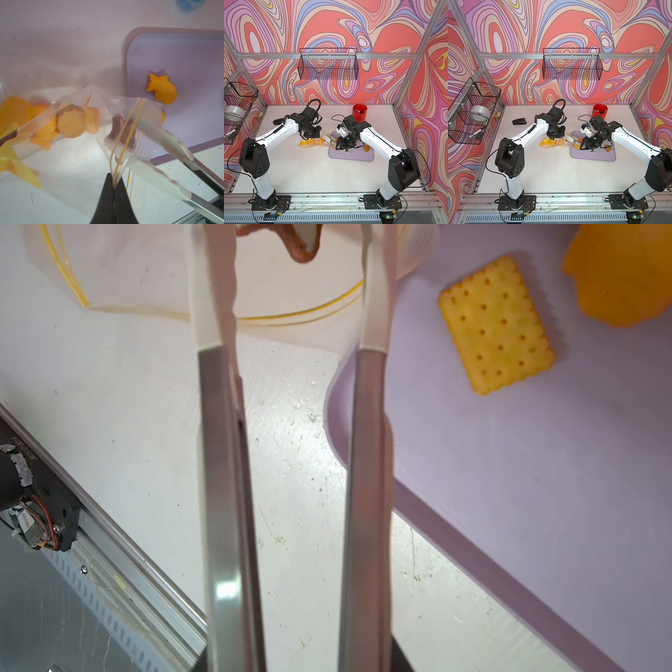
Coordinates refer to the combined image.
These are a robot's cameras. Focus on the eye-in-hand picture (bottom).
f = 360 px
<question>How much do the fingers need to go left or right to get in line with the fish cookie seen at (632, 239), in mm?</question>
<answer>Looks like 116 millimetres right.</answer>
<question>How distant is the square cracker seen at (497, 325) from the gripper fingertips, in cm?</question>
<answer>About 14.2 centimetres.</answer>
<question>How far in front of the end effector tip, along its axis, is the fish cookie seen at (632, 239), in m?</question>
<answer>0.083 metres.</answer>
